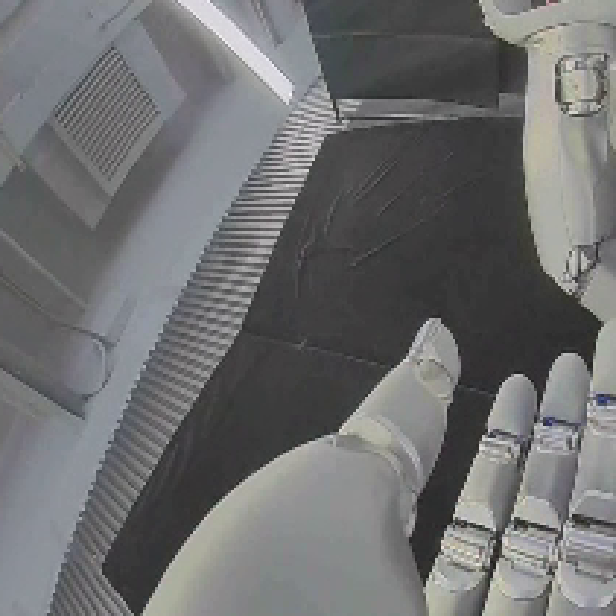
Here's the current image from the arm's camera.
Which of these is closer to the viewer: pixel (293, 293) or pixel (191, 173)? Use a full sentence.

When pixel (293, 293) and pixel (191, 173) are compared by distance to the camera, the closer is pixel (293, 293).

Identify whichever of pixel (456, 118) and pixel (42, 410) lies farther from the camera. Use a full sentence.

Of pixel (456, 118) and pixel (42, 410), the one farther from the camera is pixel (42, 410).

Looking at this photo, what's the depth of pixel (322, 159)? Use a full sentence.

Looking through the camera, pixel (322, 159) is about 1.49 m away.

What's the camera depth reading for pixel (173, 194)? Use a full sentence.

Along the camera's viewing axis, pixel (173, 194) is 2.08 m out.

